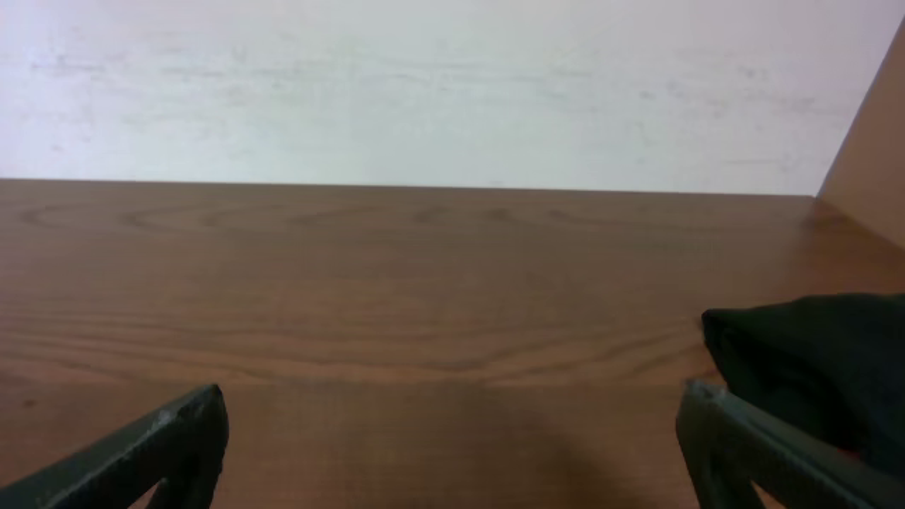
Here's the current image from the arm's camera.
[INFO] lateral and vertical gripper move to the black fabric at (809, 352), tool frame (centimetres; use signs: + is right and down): [22, 10]
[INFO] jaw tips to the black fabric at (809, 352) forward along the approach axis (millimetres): 158
